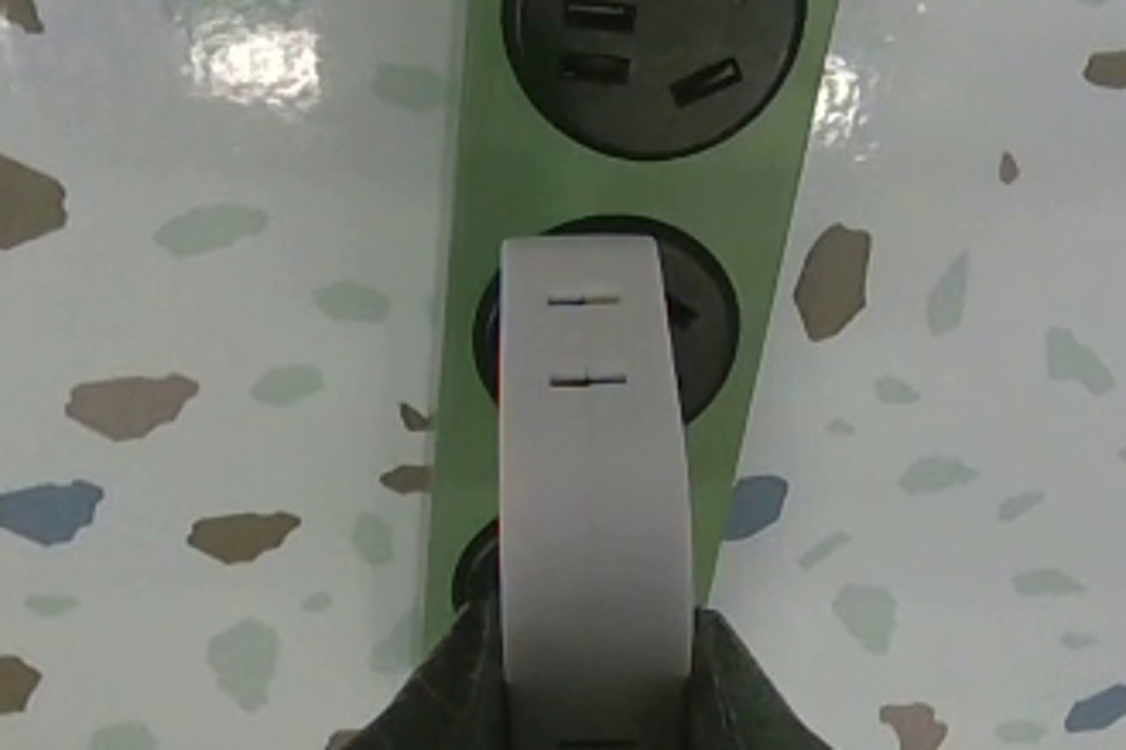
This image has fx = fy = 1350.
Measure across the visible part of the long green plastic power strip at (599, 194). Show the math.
Actual size ~ 4.5 cm
Edges: (455, 184), (793, 208)
Size in pixels = sqrt((793 - 455)**2 + (208 - 184)**2) = 339 px
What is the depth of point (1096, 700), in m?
0.285
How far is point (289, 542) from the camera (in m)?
0.236
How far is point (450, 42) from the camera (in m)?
0.190
